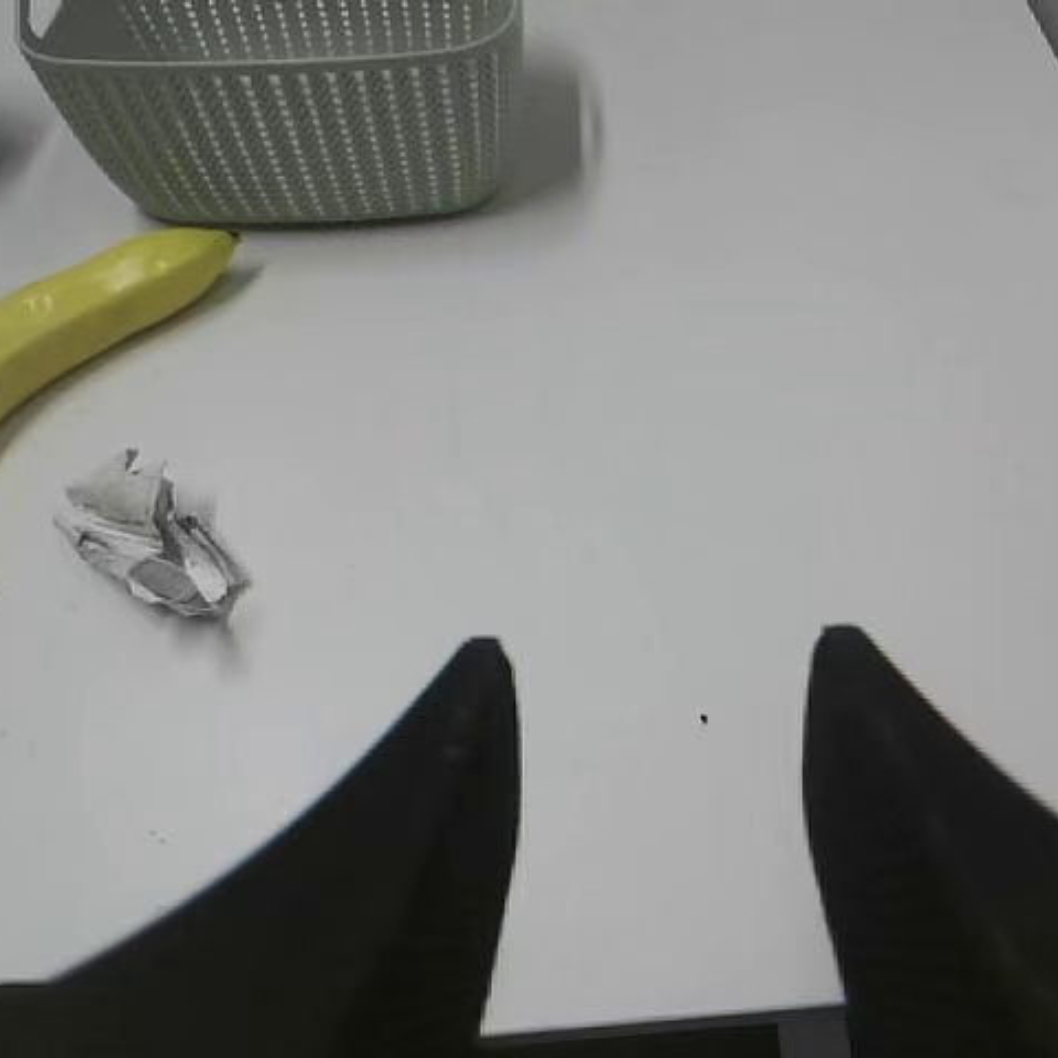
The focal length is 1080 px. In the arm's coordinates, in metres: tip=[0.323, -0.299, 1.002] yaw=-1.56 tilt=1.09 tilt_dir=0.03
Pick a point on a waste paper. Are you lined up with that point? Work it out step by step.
Waste paper: pixel (150, 536)
Going straight down, the gripper lands: below the picture
Gap right in the picture: about -0.192 m
Gap up in the picture: about 0.181 m
Picture right, in the arm's axes = (cos(yaw), sin(yaw)) = (cos(-1.56), sin(-1.56)) = (0.011, -1.000)
Picture up, in the arm's axes = (-sin(yaw), cos(yaw)) = (1.000, 0.011)
Move = gap right * picture right + gap up * picture up = -0.192 * (0.011, -1.000) + 0.181 * (1.000, 0.011) = (0.179, 0.194) m
New position = tip + move = (0.323, -0.299) + (0.179, 0.194) = (0.502, -0.105) m
Distance to move = sqrt(0.179^2 + 0.194^2) = 0.264 m
Lined up (within 0.02 m)? 0.264 >= 0.02, so no
